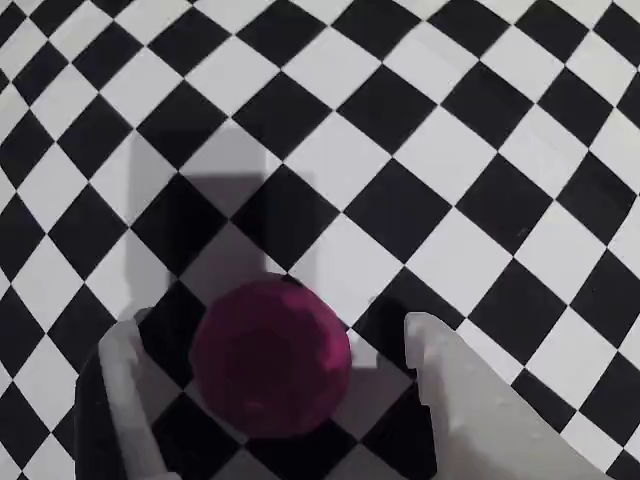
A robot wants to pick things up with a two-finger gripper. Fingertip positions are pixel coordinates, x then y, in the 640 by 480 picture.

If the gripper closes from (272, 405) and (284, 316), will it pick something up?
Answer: No

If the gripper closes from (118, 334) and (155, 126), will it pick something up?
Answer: No

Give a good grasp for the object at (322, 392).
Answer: [[267, 473], [291, 245]]

